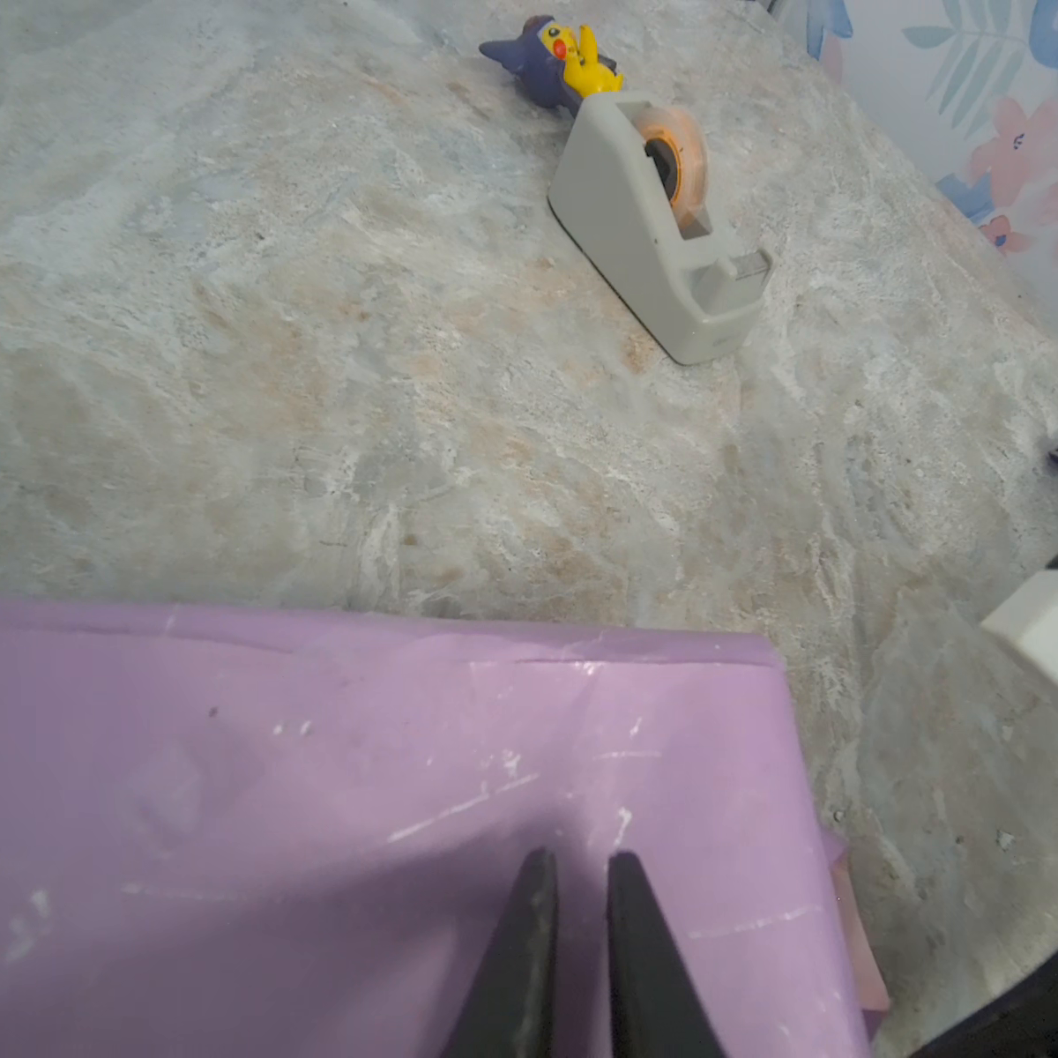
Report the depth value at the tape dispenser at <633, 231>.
27.4 cm or so.
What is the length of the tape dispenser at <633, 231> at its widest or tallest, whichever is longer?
12.4 cm, roughly.
